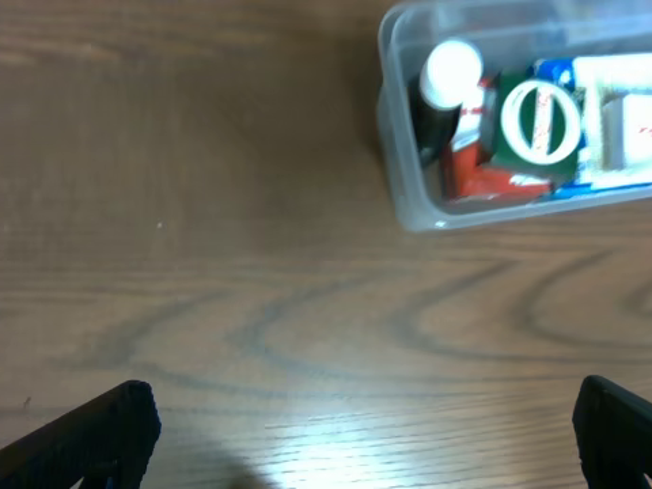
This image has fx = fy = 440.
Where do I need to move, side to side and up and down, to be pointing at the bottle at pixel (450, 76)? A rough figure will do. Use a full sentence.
In the wrist camera view, aligning the jaws with the bottle at pixel (450, 76) takes a move of 5 centimeters right and 5 centimeters up.
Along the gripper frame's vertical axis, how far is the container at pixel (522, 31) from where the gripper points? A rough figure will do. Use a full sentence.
The vertical component of the container's offset from the gripper axis, in the wrist image, is 7 centimeters up.
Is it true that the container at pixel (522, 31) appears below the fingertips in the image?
No.
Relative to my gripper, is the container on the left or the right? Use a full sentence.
The side of the gripper that the container is on is the right.
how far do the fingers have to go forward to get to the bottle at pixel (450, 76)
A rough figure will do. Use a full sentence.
The approach-axis offset between the TCP and the bottle at pixel (450, 76) is 18 centimeters.
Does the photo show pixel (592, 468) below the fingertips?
Yes.
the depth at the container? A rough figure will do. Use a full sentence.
The picture puts the container at a depth of 30 centimeters.
